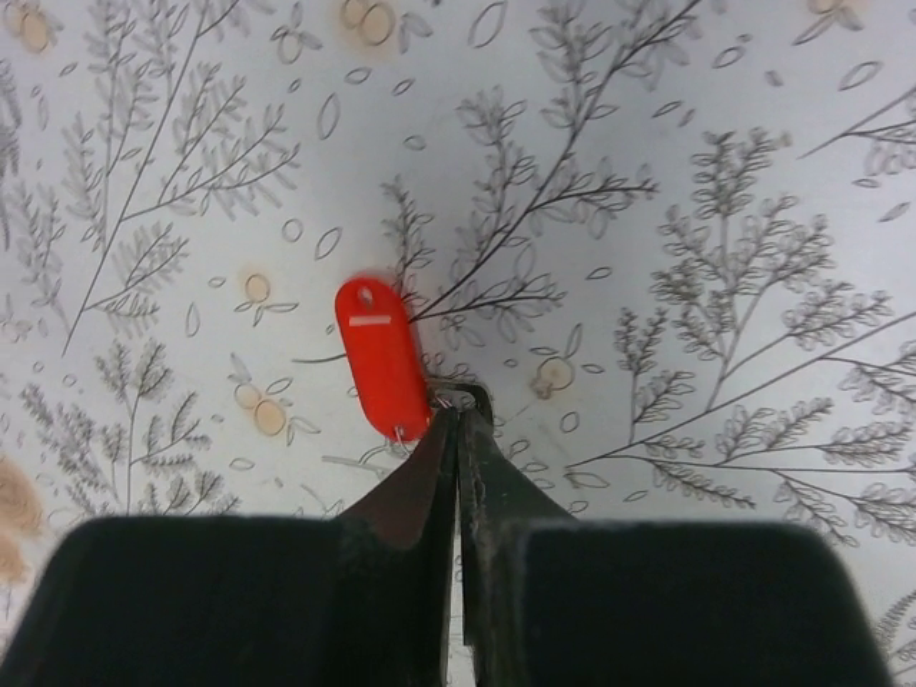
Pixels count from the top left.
### I'm curious how wide the red key is. (in centimeters)
1.9 centimetres.

### What distance separates the red key from the camera in centimeters?
15.0 centimetres.

### Looking at this picture, how long is the red key in centimeters?
4.9 centimetres.

